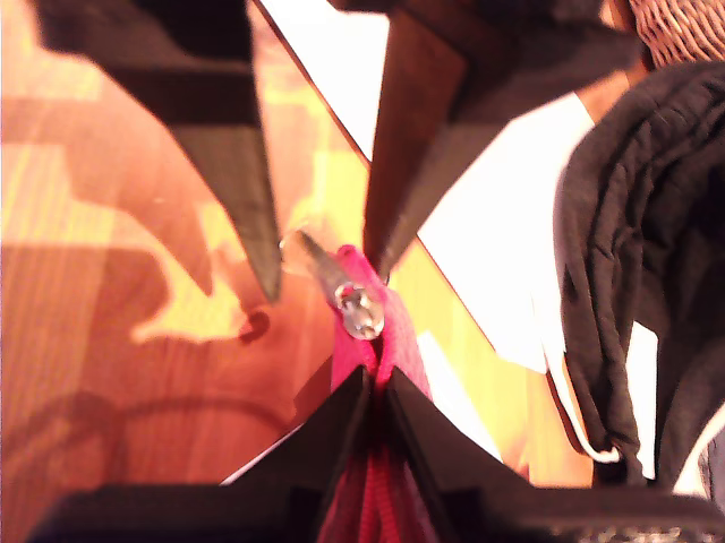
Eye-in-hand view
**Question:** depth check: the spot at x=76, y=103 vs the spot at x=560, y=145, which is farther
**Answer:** the spot at x=560, y=145

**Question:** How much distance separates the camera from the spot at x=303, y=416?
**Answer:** 24 cm

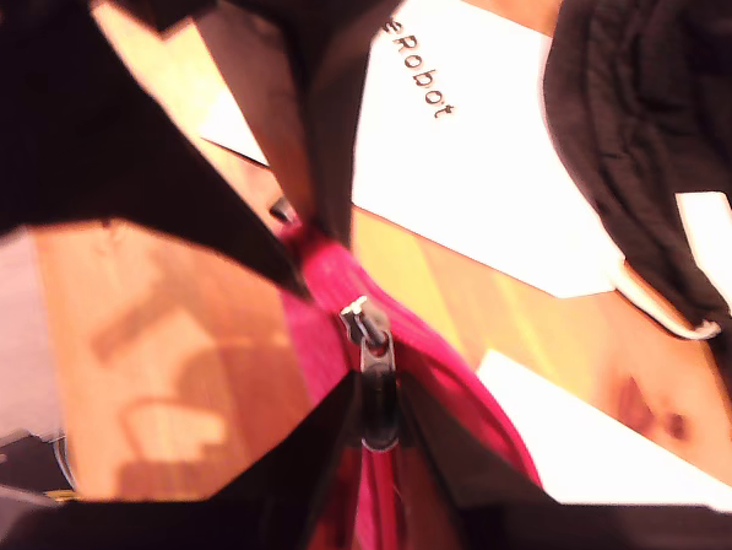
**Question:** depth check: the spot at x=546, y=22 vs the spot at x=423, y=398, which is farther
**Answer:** the spot at x=546, y=22

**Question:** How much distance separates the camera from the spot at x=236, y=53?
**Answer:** 11 cm

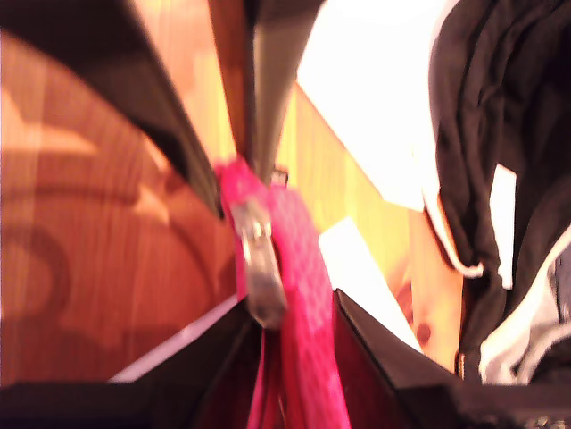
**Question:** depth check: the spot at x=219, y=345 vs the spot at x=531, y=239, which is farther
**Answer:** the spot at x=531, y=239

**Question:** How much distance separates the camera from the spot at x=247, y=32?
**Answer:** 9 cm

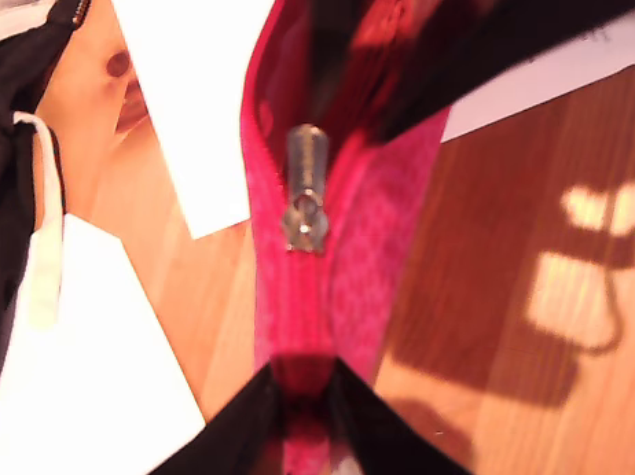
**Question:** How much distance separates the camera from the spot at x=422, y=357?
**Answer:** 32 cm

